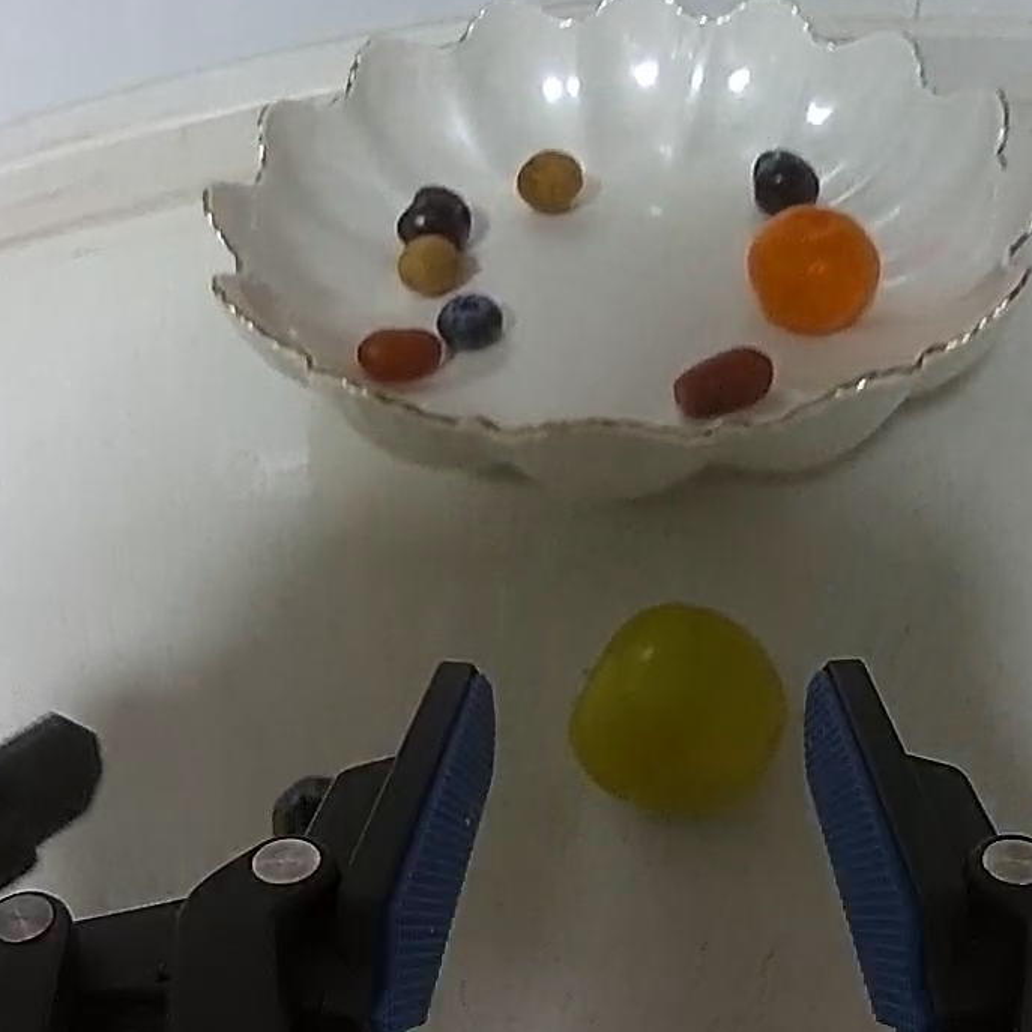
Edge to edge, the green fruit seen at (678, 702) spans 4.5 centimetres.
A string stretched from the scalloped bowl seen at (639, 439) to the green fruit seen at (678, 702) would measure 5.8 centimetres.
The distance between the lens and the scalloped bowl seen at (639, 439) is 20.6 centimetres.
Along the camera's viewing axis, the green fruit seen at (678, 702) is 18.8 centimetres out.
